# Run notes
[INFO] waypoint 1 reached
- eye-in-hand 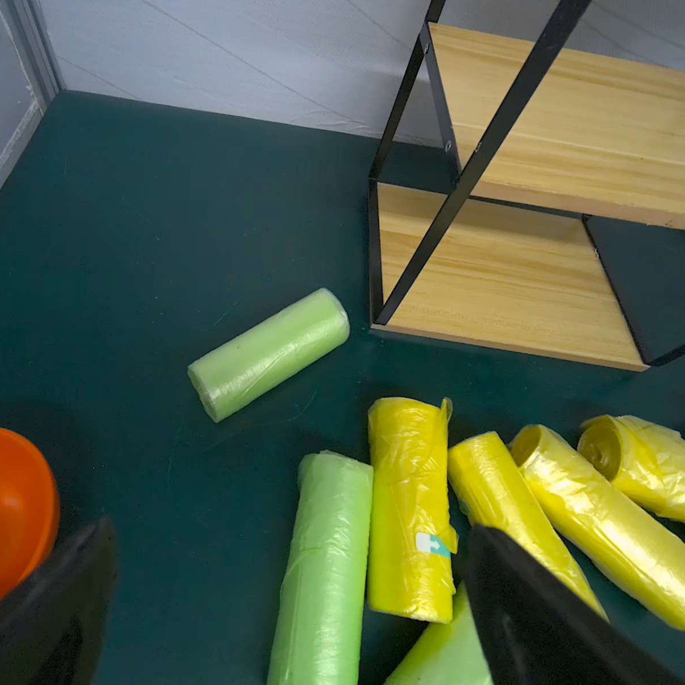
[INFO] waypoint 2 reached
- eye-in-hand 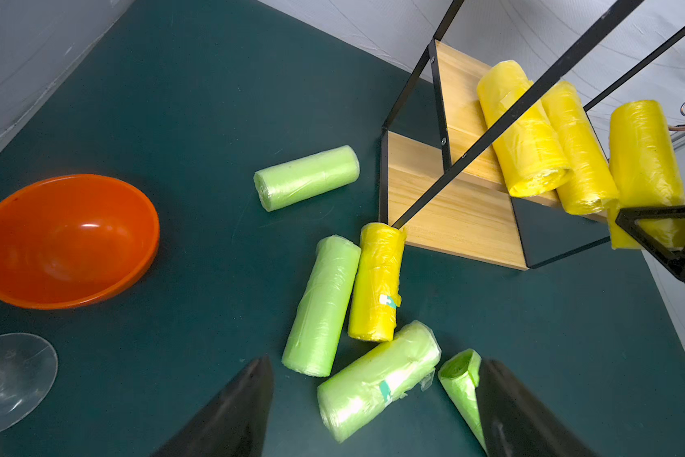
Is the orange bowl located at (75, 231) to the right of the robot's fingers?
no

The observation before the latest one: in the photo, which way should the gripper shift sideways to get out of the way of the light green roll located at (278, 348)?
right

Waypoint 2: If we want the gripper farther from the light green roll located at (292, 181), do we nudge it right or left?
right

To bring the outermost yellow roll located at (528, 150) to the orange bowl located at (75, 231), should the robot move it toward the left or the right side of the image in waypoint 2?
left

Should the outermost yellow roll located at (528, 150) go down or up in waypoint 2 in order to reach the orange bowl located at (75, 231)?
down

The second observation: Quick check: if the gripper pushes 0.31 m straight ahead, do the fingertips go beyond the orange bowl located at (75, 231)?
yes

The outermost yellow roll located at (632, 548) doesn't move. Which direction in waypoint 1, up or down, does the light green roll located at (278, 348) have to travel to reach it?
down

